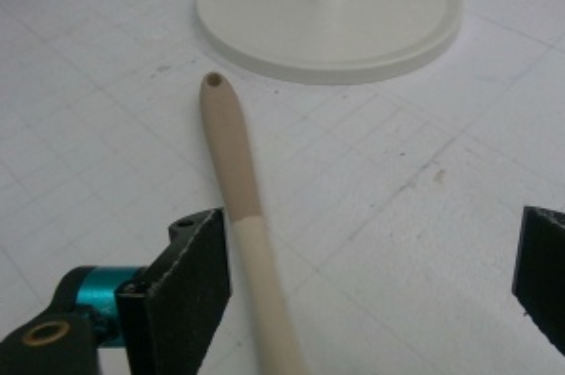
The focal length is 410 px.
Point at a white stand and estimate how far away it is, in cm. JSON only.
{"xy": [311, 36], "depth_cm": 28.4}
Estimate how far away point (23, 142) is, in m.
0.238
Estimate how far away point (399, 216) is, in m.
0.211
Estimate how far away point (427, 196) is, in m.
0.218
